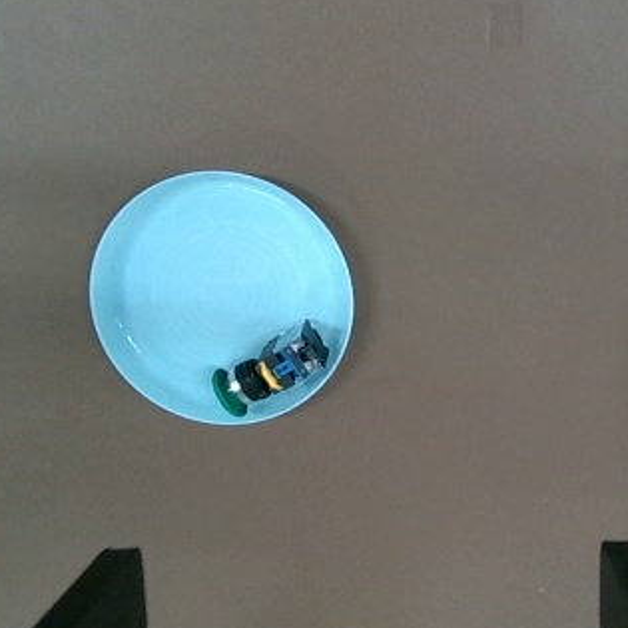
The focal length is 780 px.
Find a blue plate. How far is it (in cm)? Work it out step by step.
Position in the image: (214, 260)
Edges: (90, 298), (351, 298)
Apparent span = 351 − 90 = 261 px
Actual span ≈ 18.3 cm
Depth = focal length × actual span / apparent span = 780 × 18.3 / 261 = 54.7 cm
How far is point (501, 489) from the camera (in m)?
0.594
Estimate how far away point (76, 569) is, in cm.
61.0
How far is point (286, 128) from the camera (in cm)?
53.0
